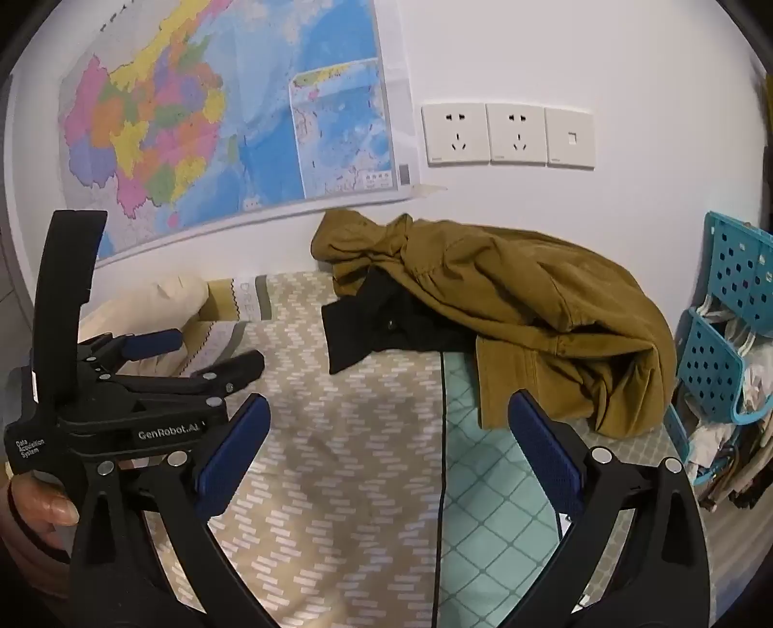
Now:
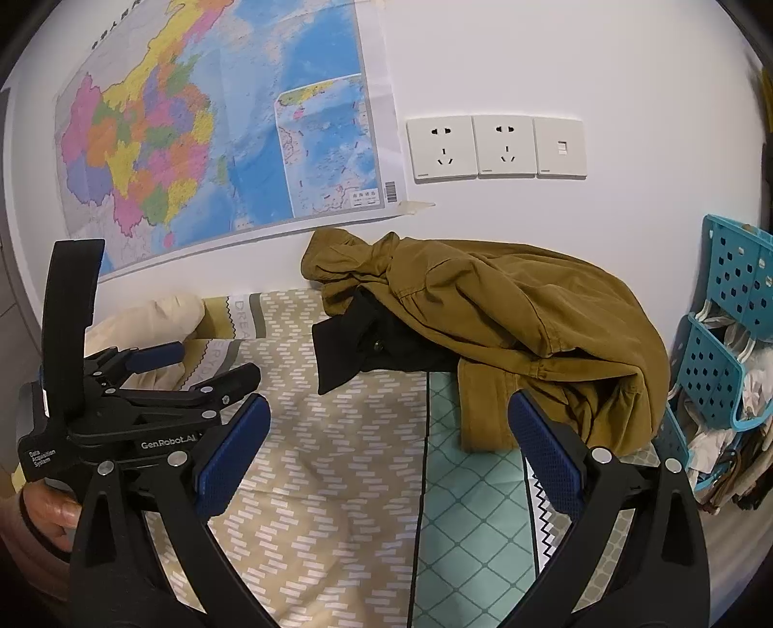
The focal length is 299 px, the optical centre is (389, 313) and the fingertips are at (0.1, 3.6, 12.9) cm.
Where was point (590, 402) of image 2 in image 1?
[605, 380]
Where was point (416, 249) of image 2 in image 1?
[432, 227]
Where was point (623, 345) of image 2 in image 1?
[639, 322]
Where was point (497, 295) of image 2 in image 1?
[518, 270]
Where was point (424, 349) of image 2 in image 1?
[439, 327]
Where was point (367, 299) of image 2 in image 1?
[383, 277]
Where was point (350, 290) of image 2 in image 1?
[363, 269]
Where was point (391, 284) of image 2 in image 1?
[406, 263]
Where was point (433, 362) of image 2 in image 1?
[447, 342]
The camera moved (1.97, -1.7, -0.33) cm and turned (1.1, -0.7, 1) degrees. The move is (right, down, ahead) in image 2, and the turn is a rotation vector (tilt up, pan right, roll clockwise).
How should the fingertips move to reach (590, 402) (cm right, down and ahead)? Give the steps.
In image 1: (605, 380)
Lens distortion: too large to triangulate
Estimated depth: about 20.1 cm
Right of the camera: about 16.9 cm
Down from the camera: about 7.5 cm
From the fingertips = (right, down, depth) - fingertips = (16.9, 7.5, 20.1) - (0.1, 3.6, 12.9) = (16.8, 3.9, 7.2) cm
Between the fingers? no
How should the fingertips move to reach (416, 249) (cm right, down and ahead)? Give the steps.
In image 1: (432, 227)
Lens distortion: too large to triangulate
Estimated depth: about 30.9 cm
Right of the camera: about 2.8 cm
Down from the camera: about -6.8 cm
From the fingertips = (right, down, depth) - fingertips = (2.8, -6.8, 30.9) - (0.1, 3.6, 12.9) = (2.7, -10.4, 18.0) cm
Between the fingers? no
